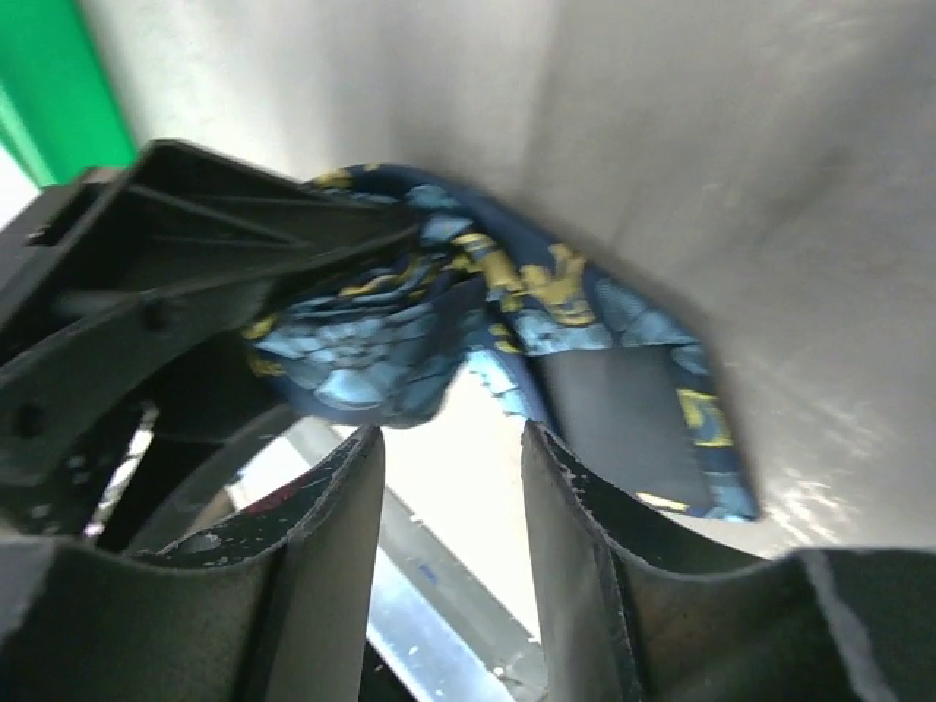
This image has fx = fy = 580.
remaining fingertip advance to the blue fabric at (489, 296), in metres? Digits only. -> 0.039
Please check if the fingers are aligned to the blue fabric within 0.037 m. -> Yes.
